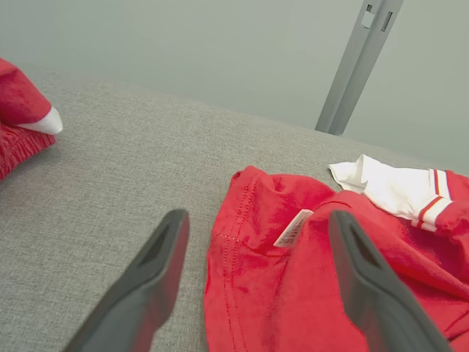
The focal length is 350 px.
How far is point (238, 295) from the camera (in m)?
0.192
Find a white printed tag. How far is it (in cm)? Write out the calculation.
Location: (287, 237)
Endpoints: (281, 247), (308, 210)
Apparent span = sqrt((308 - 281)**2 + (247 - 210)**2) = 46 px
True span ~ 2.7 cm
Distance from the camera = focal length * true span / apparent span = 350 * 2.7 / 46 = 20.5 cm
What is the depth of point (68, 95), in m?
0.352
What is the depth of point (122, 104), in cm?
36.5
